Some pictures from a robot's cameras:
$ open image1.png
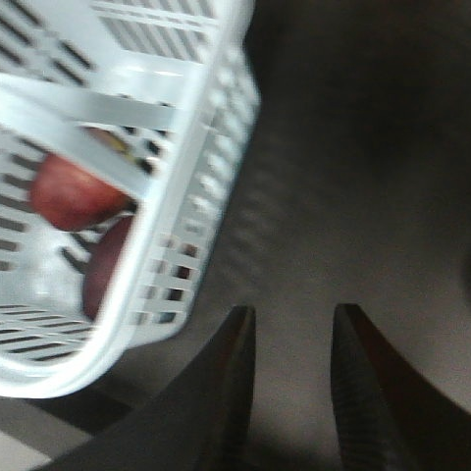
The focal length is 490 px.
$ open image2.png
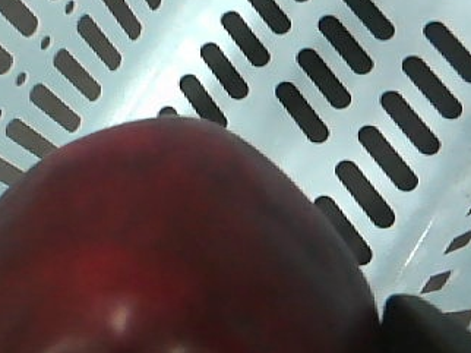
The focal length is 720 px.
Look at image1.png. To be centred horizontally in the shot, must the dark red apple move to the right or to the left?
Right
